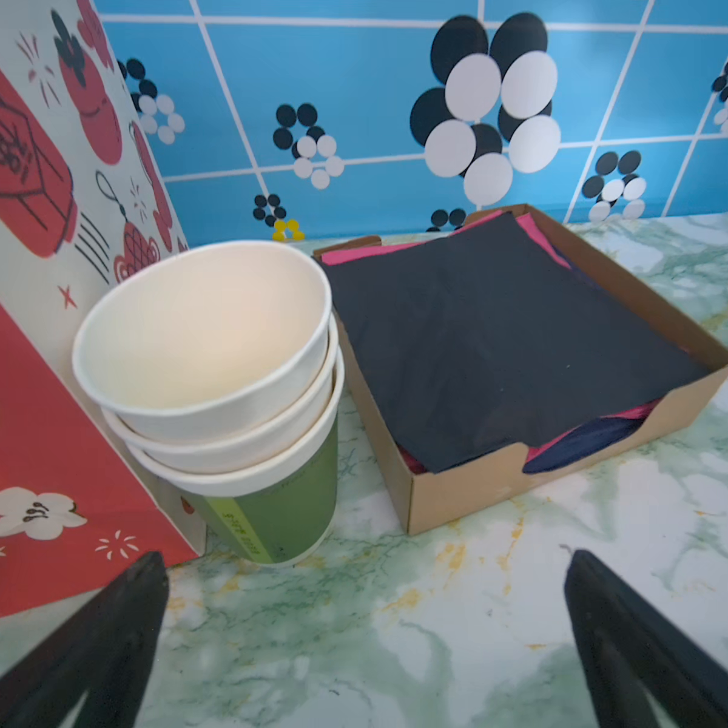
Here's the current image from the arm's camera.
Is the cardboard tray at pixel x=468, y=498 positioned to the left or right of the gripper in this frame?
[a] left
[b] right
b
Operator check: the green paper cup at pixel x=285, y=503 left or right of TCP?
[a] left
[b] right
a
Tell me how much farther the gripper must advance to line up with the cardboard tray at pixel x=468, y=498.
[a] 0.24 m
[b] 0.10 m
[c] 0.15 m
b
Report the distance the green paper cup at pixel x=285, y=503 lies ahead of the fingertips along the gripper's heading.
[a] 0.06 m
[b] 0.11 m
[c] 0.20 m
a
